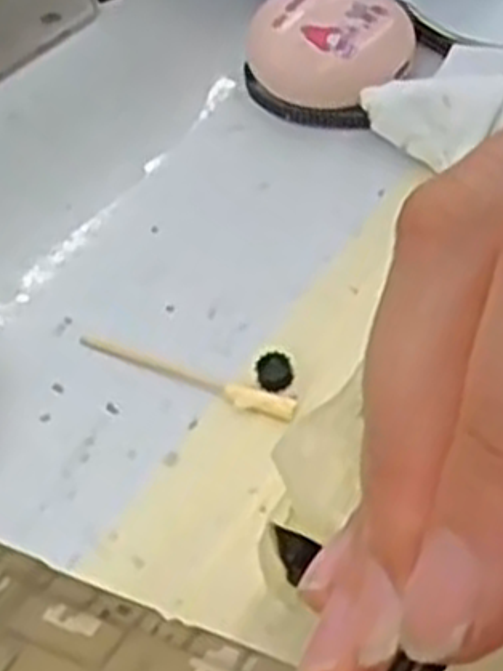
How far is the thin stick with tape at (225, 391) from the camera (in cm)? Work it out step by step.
Endpoints: (81, 342), (296, 409)
Physical span ≈ 5.4 cm
Span in pixels = √((296 - 81)² + (409 - 342)²) = 225 px
Focal length ≈ 1180 px
Depth = focal length × physical span / span in pixels = 1180 × 5.4 / 225 = 28.3 cm
